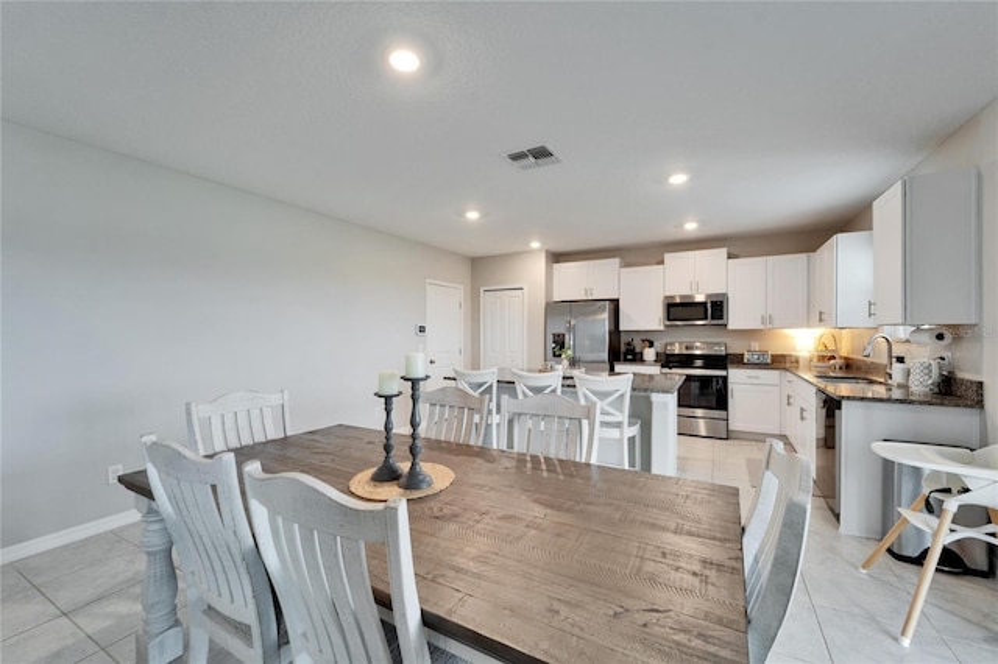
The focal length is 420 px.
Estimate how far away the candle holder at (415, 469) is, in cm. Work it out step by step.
Edge pixels: (416, 376), (415, 490)
Real size ≈ 39.6 cm
Size in pixels = √((416 − 415)² + (490 − 376)²) = 114 px
Depth = focal length × real size / size in pixels = 420 × 39.6 / 114 = 145.9 cm
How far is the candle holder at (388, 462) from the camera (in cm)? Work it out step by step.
Edge pixels: (386, 393), (386, 483)
Real size ≈ 32.5 cm
Size in pixels = 483 − 393 = 90 px
Depth = focal length × real size / size in pixels = 420 × 32.5 / 90 = 151.7 cm
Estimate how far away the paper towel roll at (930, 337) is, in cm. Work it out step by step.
Edge pixels: (908, 334), (952, 337)
Real size ≈ 27.7 cm
Size in pixels = √((952 − 908)² + (337 − 334)²) = 44 px
Depth = focal length × real size / size in pixels = 420 × 27.7 / 44 = 264.4 cm
